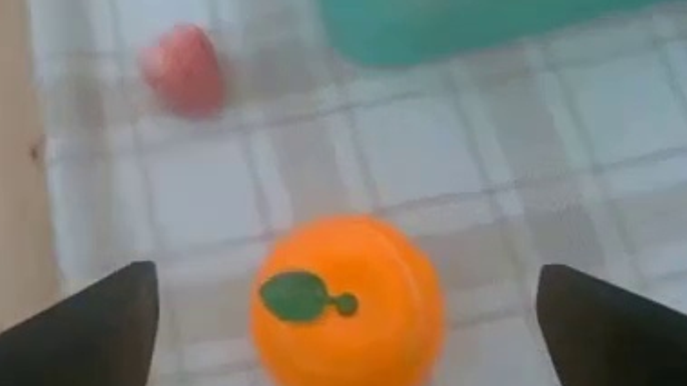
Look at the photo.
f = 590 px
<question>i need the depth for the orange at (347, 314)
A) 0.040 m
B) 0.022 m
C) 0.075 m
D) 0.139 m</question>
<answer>D</answer>
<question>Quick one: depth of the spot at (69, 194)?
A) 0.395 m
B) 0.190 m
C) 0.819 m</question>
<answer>B</answer>
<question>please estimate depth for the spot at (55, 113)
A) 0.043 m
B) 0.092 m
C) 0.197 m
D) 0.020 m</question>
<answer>C</answer>
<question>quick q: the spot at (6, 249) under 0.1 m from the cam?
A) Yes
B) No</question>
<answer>B</answer>
